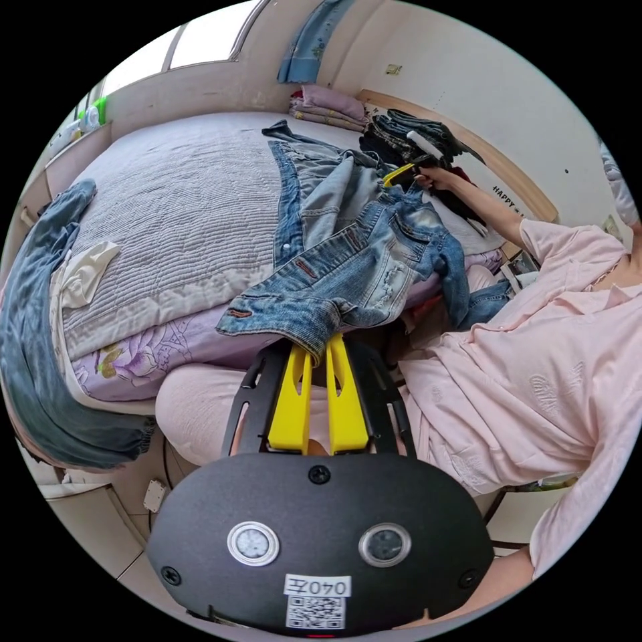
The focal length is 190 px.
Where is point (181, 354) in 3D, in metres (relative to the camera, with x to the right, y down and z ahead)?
(-0.172, 0.034, 0.186)

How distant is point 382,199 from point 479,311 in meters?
0.426

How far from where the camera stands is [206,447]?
0.498 feet

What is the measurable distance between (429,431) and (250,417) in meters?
0.301

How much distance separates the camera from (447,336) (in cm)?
37.8

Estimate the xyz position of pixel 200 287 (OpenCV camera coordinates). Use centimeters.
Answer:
(-16.2, -5.1, 21.0)

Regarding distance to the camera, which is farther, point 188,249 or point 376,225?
point 376,225

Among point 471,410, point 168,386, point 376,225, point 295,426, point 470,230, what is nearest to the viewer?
point 295,426

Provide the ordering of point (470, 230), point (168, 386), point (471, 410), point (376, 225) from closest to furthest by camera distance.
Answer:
1. point (168, 386)
2. point (471, 410)
3. point (376, 225)
4. point (470, 230)

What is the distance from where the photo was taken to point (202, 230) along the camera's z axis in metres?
0.236

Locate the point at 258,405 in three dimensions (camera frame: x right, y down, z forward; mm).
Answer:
(-28, 33, 73)

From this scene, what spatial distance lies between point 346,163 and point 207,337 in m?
0.588

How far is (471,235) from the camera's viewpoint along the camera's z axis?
0.695m

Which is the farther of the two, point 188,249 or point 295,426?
point 188,249

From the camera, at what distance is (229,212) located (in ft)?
0.872

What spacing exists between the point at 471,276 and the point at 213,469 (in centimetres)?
77.5

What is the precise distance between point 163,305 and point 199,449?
0.177m

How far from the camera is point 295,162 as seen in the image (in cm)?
42.5

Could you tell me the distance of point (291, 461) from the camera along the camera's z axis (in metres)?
0.048

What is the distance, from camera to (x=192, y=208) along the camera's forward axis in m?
0.251

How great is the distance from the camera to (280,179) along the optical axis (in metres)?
0.367

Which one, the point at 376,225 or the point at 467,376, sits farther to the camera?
the point at 376,225

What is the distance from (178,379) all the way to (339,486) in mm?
218
